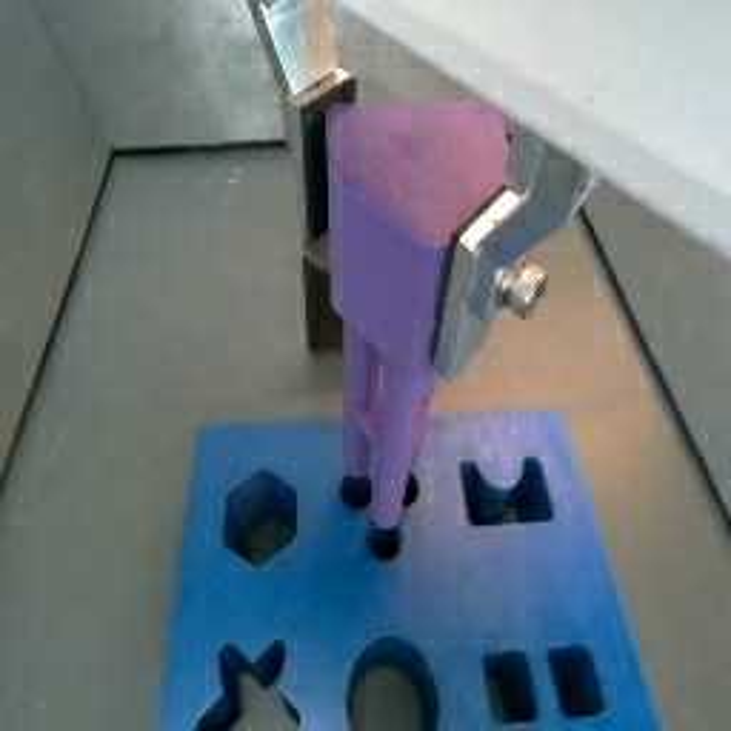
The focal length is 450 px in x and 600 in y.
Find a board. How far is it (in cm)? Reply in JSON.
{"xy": [603, 586], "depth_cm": 23.3}
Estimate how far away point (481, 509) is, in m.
0.28
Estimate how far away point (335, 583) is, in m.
0.23
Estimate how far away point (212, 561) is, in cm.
23.4
